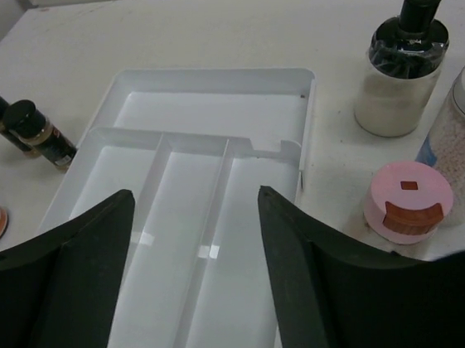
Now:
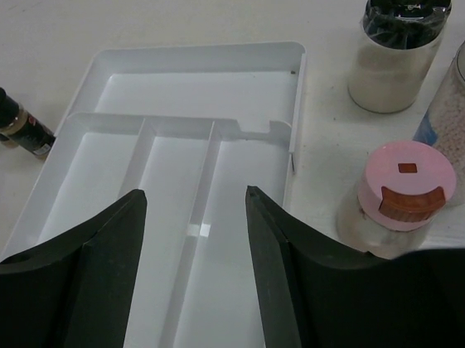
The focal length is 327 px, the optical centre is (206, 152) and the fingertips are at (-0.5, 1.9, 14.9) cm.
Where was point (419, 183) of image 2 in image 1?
[420, 199]
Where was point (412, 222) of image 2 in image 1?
[413, 235]
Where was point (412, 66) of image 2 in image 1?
[413, 94]
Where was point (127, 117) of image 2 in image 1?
[145, 132]
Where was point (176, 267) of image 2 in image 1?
[189, 278]
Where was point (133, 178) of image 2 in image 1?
[150, 191]
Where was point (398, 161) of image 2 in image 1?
[401, 179]
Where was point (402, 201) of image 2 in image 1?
[404, 215]
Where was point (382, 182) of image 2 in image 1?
[386, 198]
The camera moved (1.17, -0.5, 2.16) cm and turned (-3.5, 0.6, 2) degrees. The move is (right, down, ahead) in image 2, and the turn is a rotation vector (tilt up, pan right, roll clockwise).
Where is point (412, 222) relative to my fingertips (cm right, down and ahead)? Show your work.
Same point in image 1: (413, 235)
Lens distortion: small
Without the rotation = (413, 235) rotated by (3.5, -0.6, -2) degrees = (408, 207)
Disparity in y = 207 - 222 = -15 px
Pixels from centre = 207 - 152 = 55 px
Depth = (focal length × move down - pixels from centre × move ahead) / disparity = (327 × (-0.5) - 55 × 2.16) / (-15) = (-163.5 - 118.8) / (-15) = -282.3 / (-15) = 18.8 cm
Right of the camera ≈ 12.0 cm
Down from the camera ≈ 4.1 cm
Offset = (right, down, depth) - fingertips = (12.0, 4.1, 18.8) - (-0.5, 1.9, 14.9) = (12.5, 2.2, 3.9) cm
Would closing now pinch that exact spot? no
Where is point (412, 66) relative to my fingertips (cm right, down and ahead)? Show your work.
Same point in image 1: (413, 94)
Lens distortion: small
Without the rotation = (413, 94) rotated by (3.5, -0.6, -2) degrees = (408, 66)
Disparity in x = 408 - 412 = -4 px, too small to triangulate
Depth ≈ 26.7 cm
Right of the camera ≈ 17.1 cm
Down from the camera ≈ -7.1 cm
Offset = (right, down, depth) - fingertips = (17.1, -7.1, 26.7) - (-0.5, 1.9, 14.9) = (17.6, -9.0, 11.8) cm
Would closing now pinch that exact spot? no
